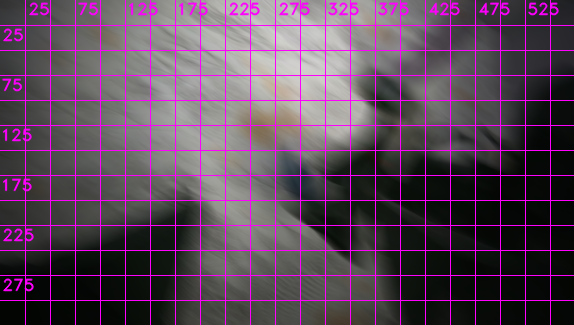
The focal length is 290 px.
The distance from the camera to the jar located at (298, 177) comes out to thirty-two centimetres.
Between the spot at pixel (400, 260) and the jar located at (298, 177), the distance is twenty-one centimetres.
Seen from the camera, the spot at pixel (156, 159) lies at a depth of twenty-five centimetres.
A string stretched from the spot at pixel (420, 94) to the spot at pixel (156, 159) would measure twenty-one centimetres.
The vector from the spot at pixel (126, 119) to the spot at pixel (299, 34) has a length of twenty-three centimetres.
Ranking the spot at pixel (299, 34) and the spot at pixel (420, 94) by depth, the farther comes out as the spot at pixel (299, 34).
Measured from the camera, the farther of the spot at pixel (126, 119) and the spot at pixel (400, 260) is the spot at pixel (126, 119).
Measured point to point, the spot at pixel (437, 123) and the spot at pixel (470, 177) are thirty-eight centimetres apart.
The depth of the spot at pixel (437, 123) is fifty-three centimetres.
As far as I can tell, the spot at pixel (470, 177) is nineteen centimetres from the camera.
